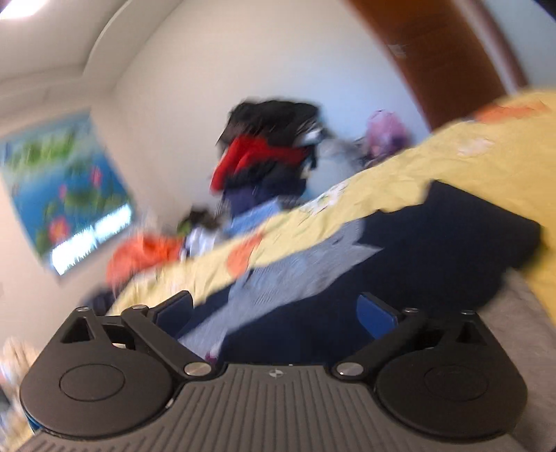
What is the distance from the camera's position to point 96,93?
2288 millimetres

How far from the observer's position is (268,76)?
79.34 inches

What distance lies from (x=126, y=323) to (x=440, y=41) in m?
2.634

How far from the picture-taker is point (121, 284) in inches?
36.41

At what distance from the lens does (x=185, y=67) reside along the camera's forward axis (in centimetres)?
214.5

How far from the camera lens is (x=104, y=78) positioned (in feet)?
7.168

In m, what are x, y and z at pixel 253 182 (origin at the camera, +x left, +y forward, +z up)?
(0.144, 1.612, 0.331)

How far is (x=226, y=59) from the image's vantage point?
202.5 centimetres

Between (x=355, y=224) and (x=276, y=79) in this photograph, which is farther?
(x=276, y=79)

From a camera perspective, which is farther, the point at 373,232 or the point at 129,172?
the point at 129,172

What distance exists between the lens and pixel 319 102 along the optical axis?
6.601 ft

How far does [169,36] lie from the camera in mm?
2024

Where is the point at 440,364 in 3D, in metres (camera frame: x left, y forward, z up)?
(-0.043, 0.051, -0.034)

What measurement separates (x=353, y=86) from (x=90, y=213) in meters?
2.635

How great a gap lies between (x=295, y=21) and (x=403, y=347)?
8.339ft

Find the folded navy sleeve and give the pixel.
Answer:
[434,243]

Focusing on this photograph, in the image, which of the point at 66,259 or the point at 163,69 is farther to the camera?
the point at 163,69

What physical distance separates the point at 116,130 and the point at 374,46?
2.857 m
